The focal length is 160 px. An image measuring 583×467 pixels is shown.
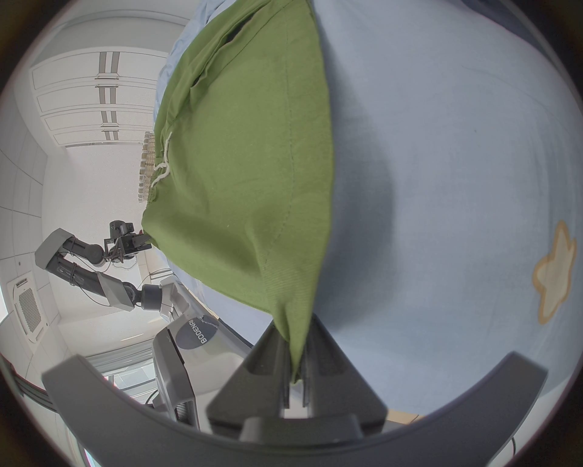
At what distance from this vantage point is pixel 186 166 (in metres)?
0.174

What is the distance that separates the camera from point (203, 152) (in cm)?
14.8

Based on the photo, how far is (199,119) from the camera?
15.2cm

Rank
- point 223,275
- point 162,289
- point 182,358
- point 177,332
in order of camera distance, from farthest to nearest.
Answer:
point 162,289
point 177,332
point 182,358
point 223,275

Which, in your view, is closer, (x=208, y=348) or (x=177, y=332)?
(x=208, y=348)

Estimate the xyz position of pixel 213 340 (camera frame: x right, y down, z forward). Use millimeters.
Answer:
(-110, 152, 186)

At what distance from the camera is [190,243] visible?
5.81 inches

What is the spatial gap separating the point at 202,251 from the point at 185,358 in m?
0.164

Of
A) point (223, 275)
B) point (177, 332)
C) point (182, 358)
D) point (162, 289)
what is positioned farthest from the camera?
point (162, 289)

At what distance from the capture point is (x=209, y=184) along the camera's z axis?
147mm

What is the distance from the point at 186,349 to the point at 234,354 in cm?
7.9

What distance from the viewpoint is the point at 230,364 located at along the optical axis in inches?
6.04

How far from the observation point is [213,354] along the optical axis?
16.4 centimetres

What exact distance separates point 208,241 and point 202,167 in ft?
0.279

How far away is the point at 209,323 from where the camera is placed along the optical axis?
8.64 inches

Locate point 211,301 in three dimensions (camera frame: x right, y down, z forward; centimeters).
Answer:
(-10.7, 9.0, 18.8)

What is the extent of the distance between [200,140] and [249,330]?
21.5cm

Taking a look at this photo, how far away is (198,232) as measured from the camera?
5.85 inches

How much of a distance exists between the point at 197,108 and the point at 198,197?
0.126 metres

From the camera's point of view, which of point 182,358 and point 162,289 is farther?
point 162,289

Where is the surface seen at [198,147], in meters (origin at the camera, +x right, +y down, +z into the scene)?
(-0.110, -0.103, 0.155)

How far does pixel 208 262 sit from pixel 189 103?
0.739 ft
